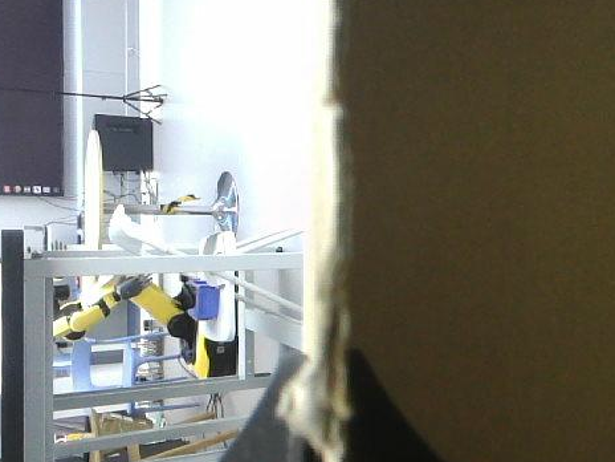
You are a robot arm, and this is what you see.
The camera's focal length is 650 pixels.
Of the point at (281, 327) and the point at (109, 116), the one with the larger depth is the point at (109, 116).
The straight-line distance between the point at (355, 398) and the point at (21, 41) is 5.53 metres.
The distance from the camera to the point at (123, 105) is 5.21 metres.
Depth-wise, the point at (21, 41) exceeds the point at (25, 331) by 3.43 metres.
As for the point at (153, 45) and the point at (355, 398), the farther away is the point at (153, 45).
